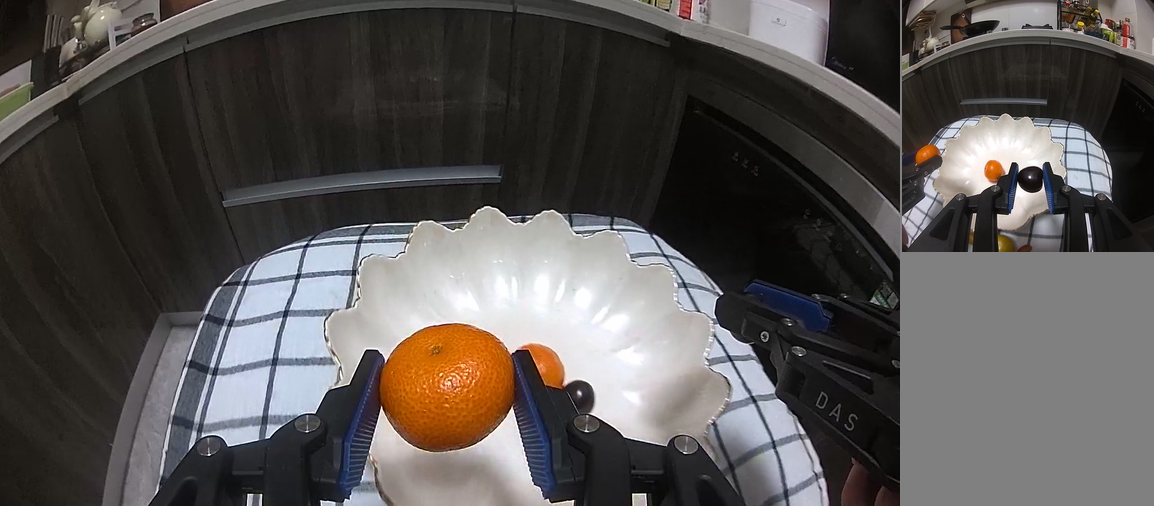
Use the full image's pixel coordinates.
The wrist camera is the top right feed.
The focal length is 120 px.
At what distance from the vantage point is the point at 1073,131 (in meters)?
0.365

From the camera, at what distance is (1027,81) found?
60.6 cm

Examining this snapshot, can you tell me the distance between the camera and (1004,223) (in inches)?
5.44

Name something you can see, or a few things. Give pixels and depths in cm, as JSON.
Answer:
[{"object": "glossy dark plum", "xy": [1030, 179], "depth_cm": 10.2}]

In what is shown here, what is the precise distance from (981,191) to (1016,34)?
23.85 inches

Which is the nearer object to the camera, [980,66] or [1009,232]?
[1009,232]

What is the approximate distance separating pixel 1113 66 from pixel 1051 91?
1.259ft

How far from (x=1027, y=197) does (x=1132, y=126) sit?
2.099 feet

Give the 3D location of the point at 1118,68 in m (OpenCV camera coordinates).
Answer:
(0.486, -0.325, 0.451)

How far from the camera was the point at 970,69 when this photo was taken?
0.584 m

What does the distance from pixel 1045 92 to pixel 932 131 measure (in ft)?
3.286

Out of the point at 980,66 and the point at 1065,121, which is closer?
the point at 1065,121

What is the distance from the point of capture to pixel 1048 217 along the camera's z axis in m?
0.179

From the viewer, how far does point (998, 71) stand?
1.919 ft

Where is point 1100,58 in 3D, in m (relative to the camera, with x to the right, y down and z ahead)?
(0.362, -0.351, 0.454)

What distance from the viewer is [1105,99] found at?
1.921 feet

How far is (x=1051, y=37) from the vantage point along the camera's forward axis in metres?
0.439
